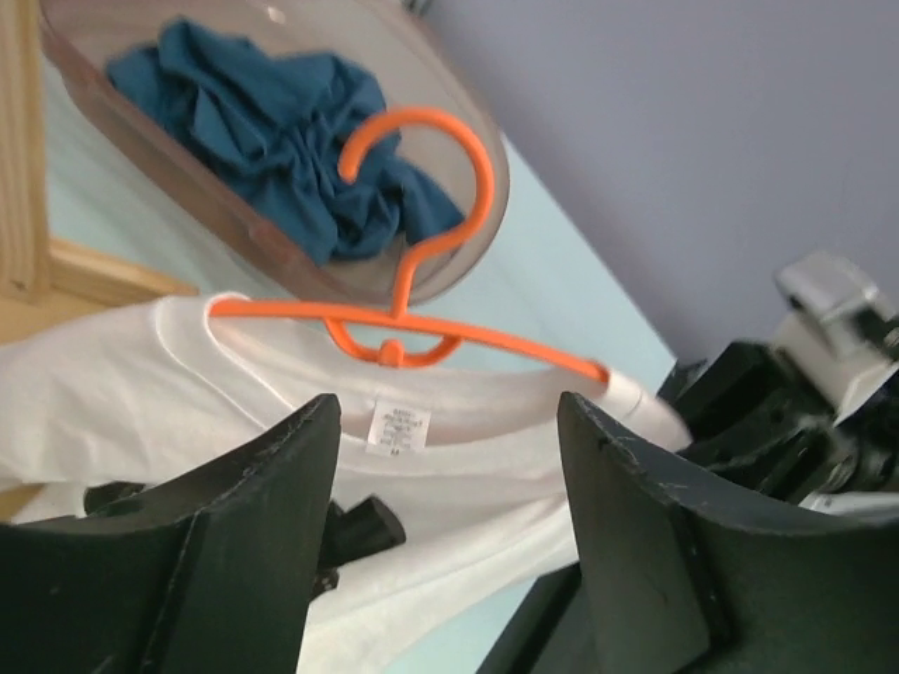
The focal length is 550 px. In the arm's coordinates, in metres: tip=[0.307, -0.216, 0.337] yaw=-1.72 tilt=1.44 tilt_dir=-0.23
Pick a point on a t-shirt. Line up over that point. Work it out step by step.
T-shirt: at (464, 464)
Where the gripper would land: (216, 567)
Error right in the picture ≈ 0.071 m
Error up in the picture ≈ 0.026 m
Picture right, in the arm's axes = (cos(yaw), sin(yaw)) = (cos(-1.72), sin(-1.72)) = (-0.149, -0.989)
Picture up, in the arm's axes = (-sin(yaw), cos(yaw)) = (0.989, -0.149)
Move = error right × picture right + error up × picture up = 0.071 × (-0.149, -0.989) + 0.026 × (0.989, -0.149) = (0.015, -0.074) m
Goal = tip + move = (0.307, -0.216) + (0.015, -0.074) = (0.322, -0.290) m
Length of the move = √(0.015² + (-0.074)²) = 0.076 m
Lined up to begin with (within 0.02 m)? 0.076 ≥ 0.02, so no
